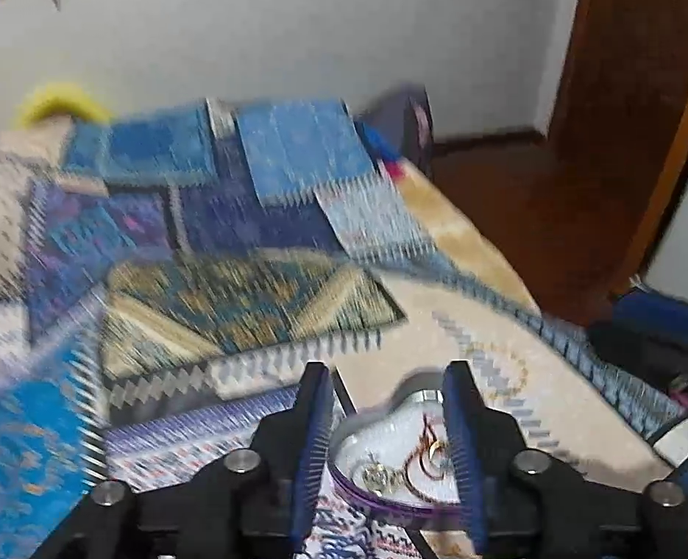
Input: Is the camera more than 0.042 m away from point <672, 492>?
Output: Yes
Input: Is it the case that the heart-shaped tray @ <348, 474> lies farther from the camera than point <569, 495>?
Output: Yes
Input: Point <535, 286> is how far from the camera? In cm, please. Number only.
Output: 131.1
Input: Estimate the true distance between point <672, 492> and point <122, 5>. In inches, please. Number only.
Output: 55.7
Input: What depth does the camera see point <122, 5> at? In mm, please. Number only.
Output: 992
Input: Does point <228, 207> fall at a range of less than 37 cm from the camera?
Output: No
